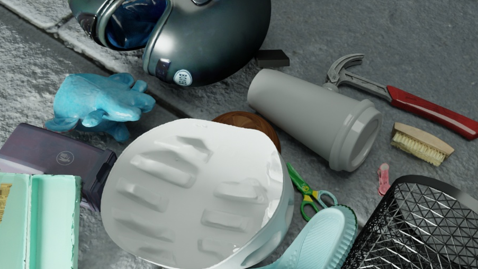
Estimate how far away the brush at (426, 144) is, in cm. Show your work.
Edge pixels: (393, 125), (451, 154)
Actual span across the view ≈ 11.7 cm
Apparent span = √((451 - 393)² + (154 - 125)²) = 65 px
Focal length ≈ 490 px
Depth = focal length · actual span / apparent span = 490 · 11.7 / 65 = 88.2 cm
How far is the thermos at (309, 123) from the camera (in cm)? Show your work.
Edge pixels: (247, 95), (376, 137)
Actual span across the view ≈ 23.8 cm
Apparent span = √((376 - 247)² + (137 - 95)²) = 136 px
Depth = focal length · actual span / apparent span = 490 · 23.8 / 136 = 85.8 cm
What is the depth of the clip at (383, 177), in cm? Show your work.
Edge pixels: (382, 163), (383, 195)
Actual span across the view ≈ 5.6 cm
Apparent span = √((383 - 382)² + (195 - 163)²) = 32 px
Depth = focal length · actual span / apparent span = 490 · 5.6 / 32 = 85.8 cm
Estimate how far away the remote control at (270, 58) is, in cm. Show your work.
Edge pixels: (254, 59), (289, 58)
Actual span across the view ≈ 6.5 cm
Apparent span = √((289 - 254)² + (59 - 58)²) = 35 px
Depth = focal length · actual span / apparent span = 490 · 6.5 / 35 = 91.0 cm
